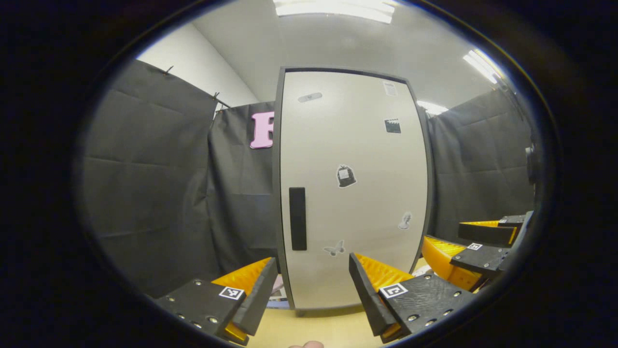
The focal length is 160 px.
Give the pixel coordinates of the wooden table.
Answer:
(328, 328)

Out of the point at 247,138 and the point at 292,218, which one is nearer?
the point at 292,218

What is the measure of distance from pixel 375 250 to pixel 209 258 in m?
1.056

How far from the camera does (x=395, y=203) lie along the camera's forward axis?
12.05 inches

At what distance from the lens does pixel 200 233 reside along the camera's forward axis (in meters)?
0.776

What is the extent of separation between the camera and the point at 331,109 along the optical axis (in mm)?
311

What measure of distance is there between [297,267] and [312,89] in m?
0.476

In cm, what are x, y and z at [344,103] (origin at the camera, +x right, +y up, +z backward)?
(8.3, 18.9, -31.1)

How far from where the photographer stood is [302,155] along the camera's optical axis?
0.307 metres

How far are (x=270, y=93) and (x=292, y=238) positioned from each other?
2951mm

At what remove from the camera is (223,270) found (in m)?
0.843

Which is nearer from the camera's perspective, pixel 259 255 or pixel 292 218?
pixel 292 218

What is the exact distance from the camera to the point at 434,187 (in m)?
0.877

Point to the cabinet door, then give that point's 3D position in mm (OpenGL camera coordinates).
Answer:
[353,189], at (91, -29, -304)

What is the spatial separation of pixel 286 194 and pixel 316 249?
0.151 metres

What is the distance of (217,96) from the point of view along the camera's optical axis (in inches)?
42.58

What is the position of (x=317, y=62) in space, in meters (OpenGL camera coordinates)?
(0.126, 1.823, -1.599)

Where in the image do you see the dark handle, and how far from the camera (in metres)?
[298, 218], 0.276 metres

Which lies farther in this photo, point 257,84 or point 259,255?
point 257,84

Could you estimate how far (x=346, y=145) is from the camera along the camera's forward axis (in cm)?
30.7
